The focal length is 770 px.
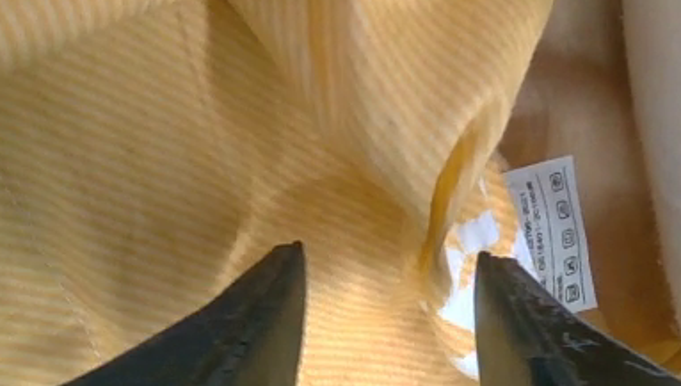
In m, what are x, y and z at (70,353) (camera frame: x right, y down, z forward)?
(-0.050, 0.030, 0.146)

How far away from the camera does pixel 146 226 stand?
0.149 m

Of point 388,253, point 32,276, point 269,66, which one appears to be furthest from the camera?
point 388,253

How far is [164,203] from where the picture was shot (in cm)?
15.1

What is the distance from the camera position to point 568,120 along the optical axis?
0.211 metres

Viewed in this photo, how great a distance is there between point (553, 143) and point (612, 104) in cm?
2.4

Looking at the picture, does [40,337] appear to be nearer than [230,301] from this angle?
No

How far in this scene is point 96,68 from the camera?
0.140 meters

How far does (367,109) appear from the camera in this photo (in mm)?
140

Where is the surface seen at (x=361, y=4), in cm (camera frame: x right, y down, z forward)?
(0.4, -3.3, 13.4)

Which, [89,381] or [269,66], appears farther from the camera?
[269,66]

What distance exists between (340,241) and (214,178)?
3.6 centimetres

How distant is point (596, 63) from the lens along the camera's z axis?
0.691 feet

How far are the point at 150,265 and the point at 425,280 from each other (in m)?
0.056

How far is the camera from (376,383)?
0.195 m

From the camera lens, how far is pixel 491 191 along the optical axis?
160 millimetres

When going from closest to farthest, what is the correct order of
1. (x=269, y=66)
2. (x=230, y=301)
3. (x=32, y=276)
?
(x=230, y=301) → (x=32, y=276) → (x=269, y=66)

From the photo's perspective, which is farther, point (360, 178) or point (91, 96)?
point (360, 178)

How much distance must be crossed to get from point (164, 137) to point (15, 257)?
0.034 metres

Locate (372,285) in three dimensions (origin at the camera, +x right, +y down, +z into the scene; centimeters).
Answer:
(0.8, 2.2, 18.6)

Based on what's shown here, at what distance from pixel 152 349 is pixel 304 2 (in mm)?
75

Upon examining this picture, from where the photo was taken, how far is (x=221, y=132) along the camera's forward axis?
15.7cm
